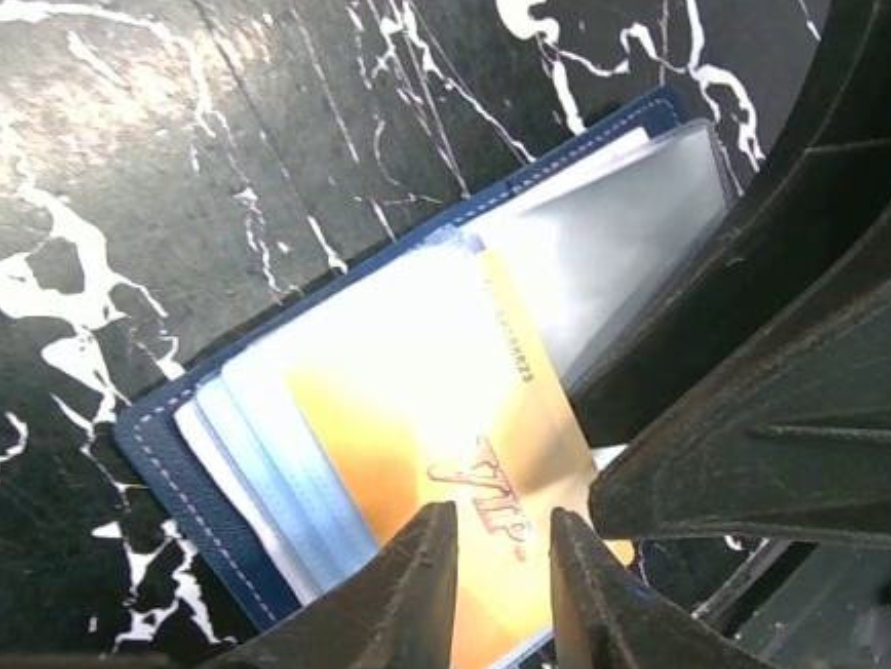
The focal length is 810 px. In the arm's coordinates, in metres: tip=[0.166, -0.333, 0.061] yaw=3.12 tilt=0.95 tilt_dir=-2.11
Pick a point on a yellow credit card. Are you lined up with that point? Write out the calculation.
Yellow credit card: pixel (436, 403)
Spot straight below the gripper: (416, 501)
Error right in the image ~ 0.004 m
Error up in the image ~ 0.021 m
Image right, in the arm's axes = (cos(yaw), sin(yaw)) = (cos(3.12), sin(3.12)) = (-1.000, 0.022)
Image up, in the arm's axes = (-sin(yaw), cos(yaw)) = (-0.022, -1.000)
Move = error right * image right + error up * image up = 0.004 * (-1.000, 0.022) + 0.021 * (-0.022, -1.000) = (-0.004, -0.021) m
Target = tip + move = (0.166, -0.333) + (-0.004, -0.021) = (0.162, -0.354) m
Distance to move = sqrt((-0.004)**2 + (-0.021)**2) = 0.021 m
Lined up (within 0.02 m)? 0.021 >= 0.02, so no
